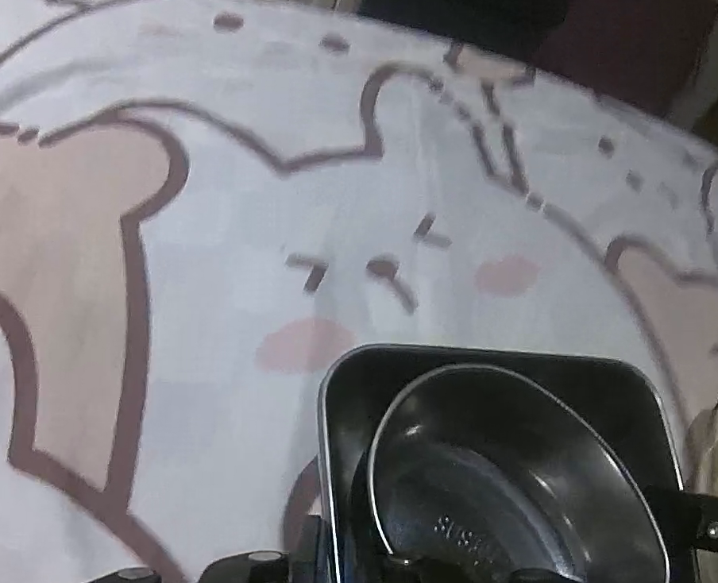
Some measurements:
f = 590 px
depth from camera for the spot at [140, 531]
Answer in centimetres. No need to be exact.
Around 21 cm
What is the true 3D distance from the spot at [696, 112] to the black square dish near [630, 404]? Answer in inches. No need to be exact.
Around 104 in
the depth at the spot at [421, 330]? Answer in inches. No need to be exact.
Around 12 in
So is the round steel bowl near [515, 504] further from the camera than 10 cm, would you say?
Yes
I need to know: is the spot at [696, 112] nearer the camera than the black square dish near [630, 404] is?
No
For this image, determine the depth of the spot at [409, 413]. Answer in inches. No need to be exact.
Around 7 in
